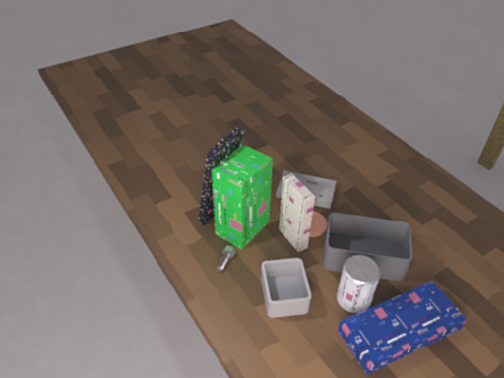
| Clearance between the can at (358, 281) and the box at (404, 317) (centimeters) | 1.2 |
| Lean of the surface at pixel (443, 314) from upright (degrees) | 90 |
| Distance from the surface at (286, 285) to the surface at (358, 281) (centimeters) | 17.9 |
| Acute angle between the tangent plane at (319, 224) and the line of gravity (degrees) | 90 |
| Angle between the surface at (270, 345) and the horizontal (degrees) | 0 |
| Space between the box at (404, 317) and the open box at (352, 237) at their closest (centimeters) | 4.5 |
